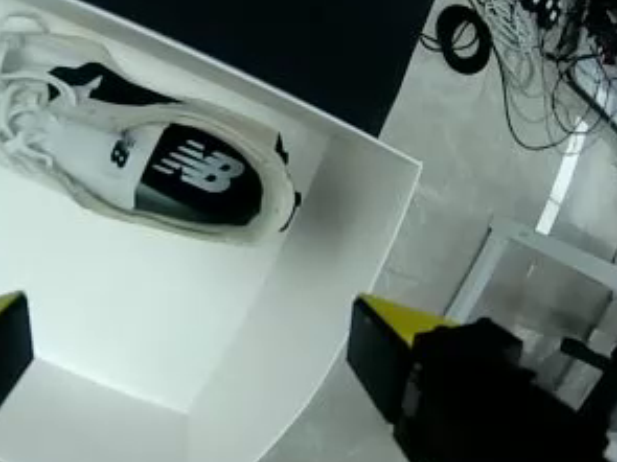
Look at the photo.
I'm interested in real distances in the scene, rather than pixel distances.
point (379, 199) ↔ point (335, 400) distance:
131.0cm
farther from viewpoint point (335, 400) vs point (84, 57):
Point (335, 400)
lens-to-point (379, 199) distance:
26.2cm
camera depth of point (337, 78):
34.6cm
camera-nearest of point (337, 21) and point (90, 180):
Point (90, 180)
